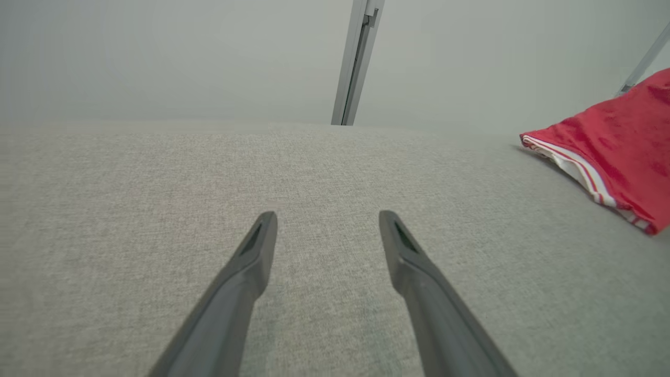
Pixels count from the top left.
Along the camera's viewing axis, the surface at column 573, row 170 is 0.322 meters out.
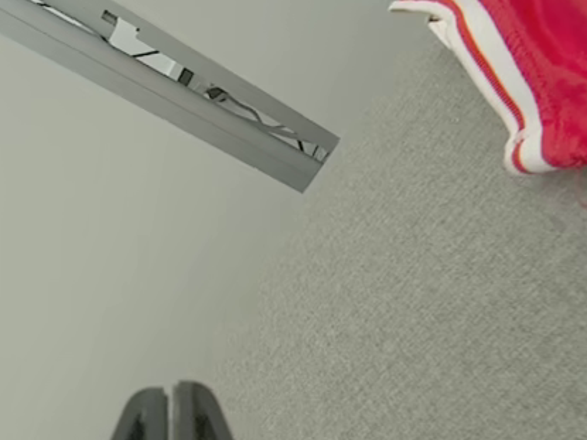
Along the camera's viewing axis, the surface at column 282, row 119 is 0.731 meters out.
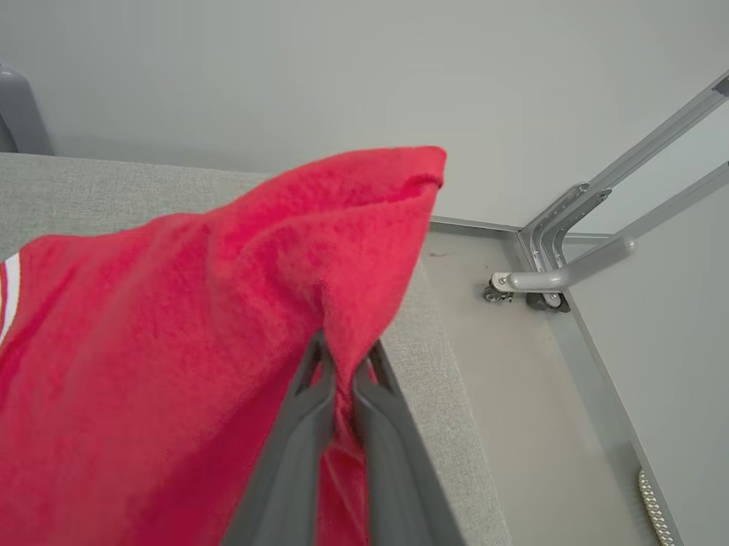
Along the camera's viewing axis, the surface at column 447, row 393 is 0.259 meters out.
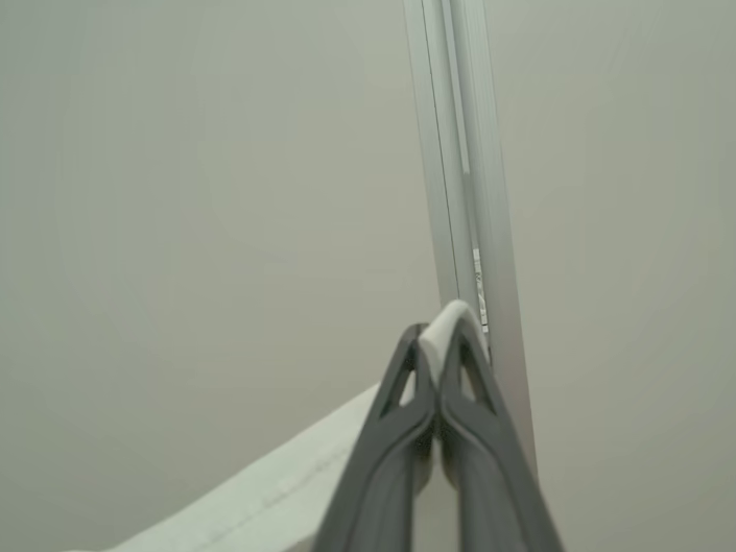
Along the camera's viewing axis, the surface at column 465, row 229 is 0.500 meters out.
